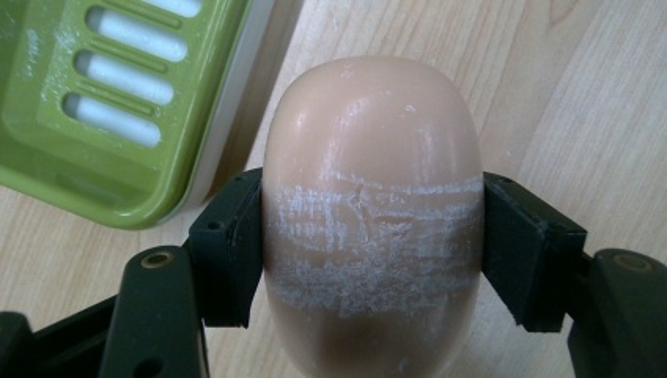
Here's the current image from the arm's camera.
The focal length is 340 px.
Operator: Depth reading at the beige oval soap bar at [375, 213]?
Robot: The camera is 6.6 cm from the beige oval soap bar at [375, 213].
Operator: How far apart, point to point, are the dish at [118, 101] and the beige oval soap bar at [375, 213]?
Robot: Looks like 11.9 cm.
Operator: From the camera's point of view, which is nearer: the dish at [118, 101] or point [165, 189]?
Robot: Point [165, 189], it seems.
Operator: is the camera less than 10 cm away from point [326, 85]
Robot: Yes.
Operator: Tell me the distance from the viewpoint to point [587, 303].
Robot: Looks like 6.2 cm.
